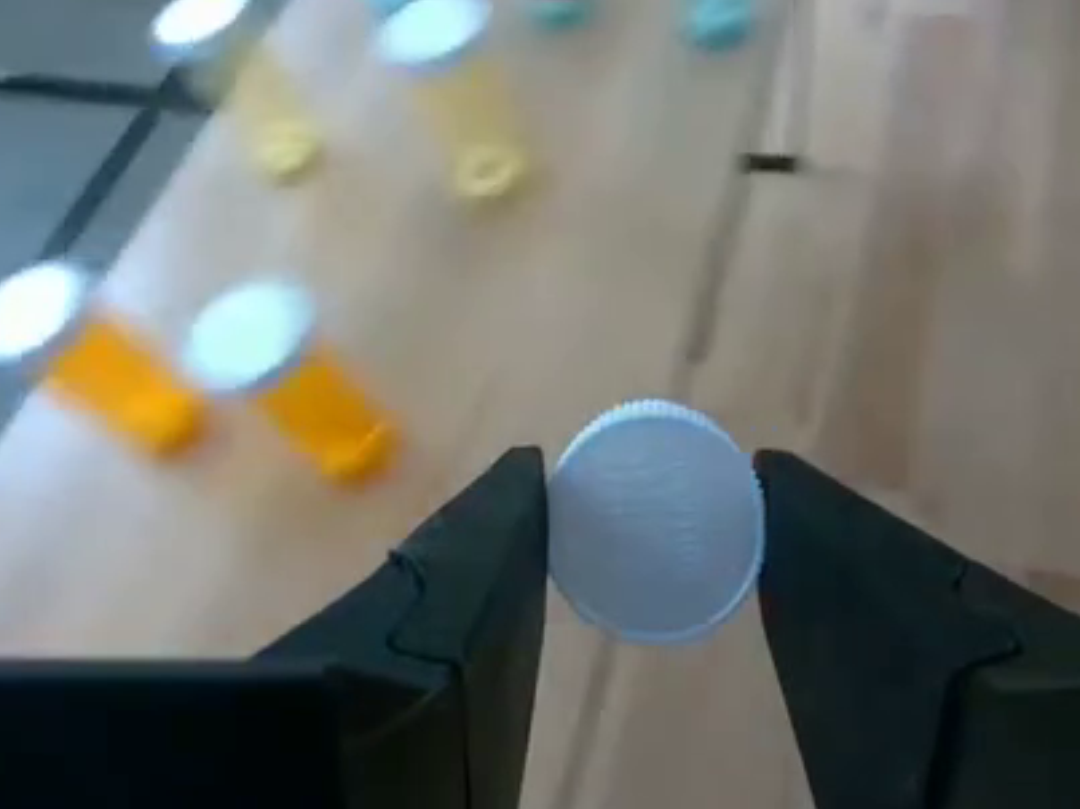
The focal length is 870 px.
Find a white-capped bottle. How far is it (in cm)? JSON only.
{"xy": [652, 526], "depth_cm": 9.6}
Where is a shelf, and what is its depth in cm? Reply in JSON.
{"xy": [606, 255], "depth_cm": 25.1}
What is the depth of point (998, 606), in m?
0.07
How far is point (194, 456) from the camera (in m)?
0.24
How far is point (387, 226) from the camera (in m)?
0.27
